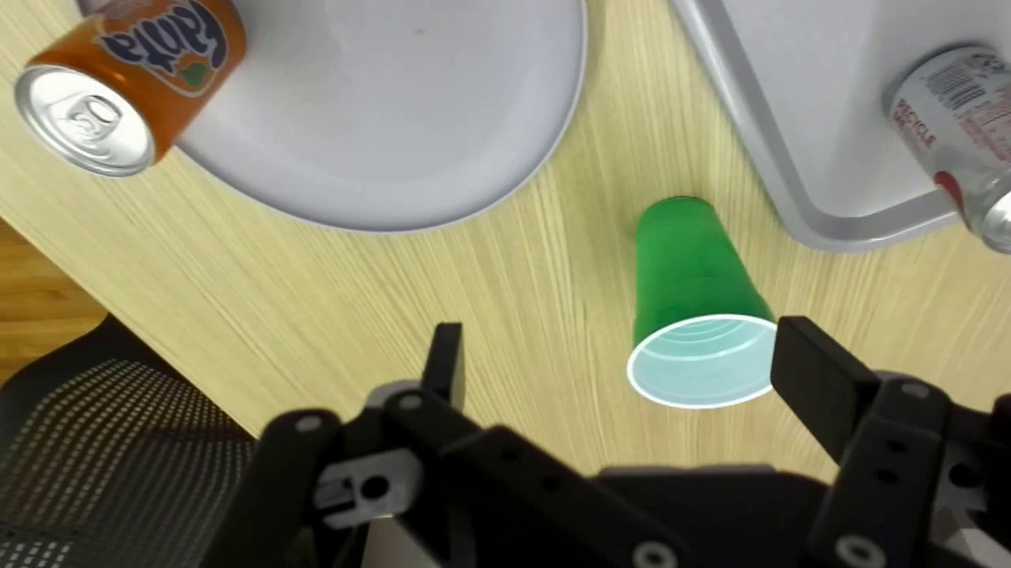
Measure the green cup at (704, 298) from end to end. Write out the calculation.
True span ≈ 13.0 cm
Edges: (696, 408), (711, 207)
Span in the image = √((711 - 696)² + (408 - 207)²) = 202 px
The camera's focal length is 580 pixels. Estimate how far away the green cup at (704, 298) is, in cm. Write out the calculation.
Distance from the camera = focal length × true span / span in the image = 580 × 13.0 / 202 = 37.3 cm
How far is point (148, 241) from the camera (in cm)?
44.1
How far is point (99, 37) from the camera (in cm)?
23.7
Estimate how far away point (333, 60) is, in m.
0.325
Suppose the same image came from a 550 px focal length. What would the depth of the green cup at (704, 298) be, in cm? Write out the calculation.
Distance from the camera = focal length × true span / span in the image = 550 × 13.0 / 202 = 35.4 cm
